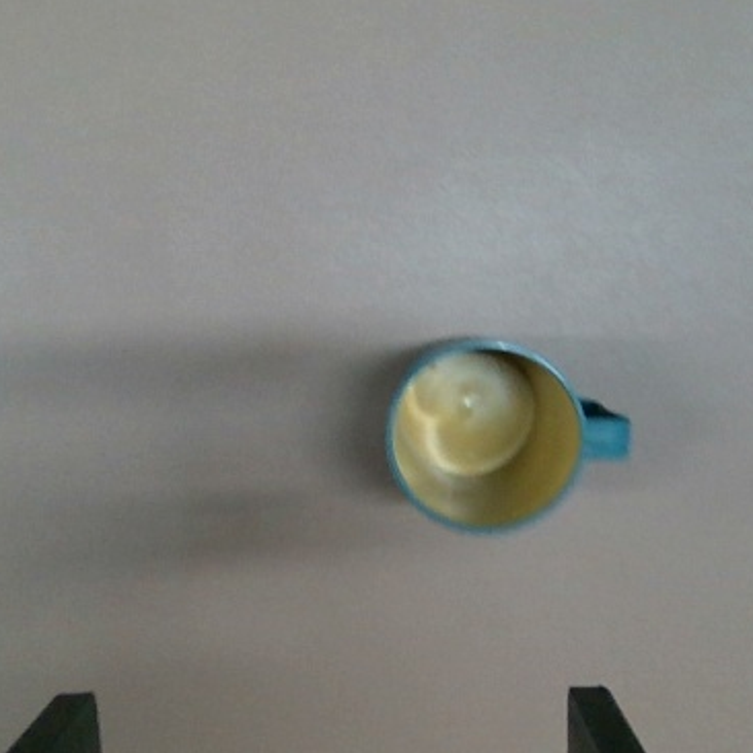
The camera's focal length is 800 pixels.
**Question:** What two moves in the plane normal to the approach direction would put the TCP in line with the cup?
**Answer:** 6.8 cm to the right; 1.5 cm up

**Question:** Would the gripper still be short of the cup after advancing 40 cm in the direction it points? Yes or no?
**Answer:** no

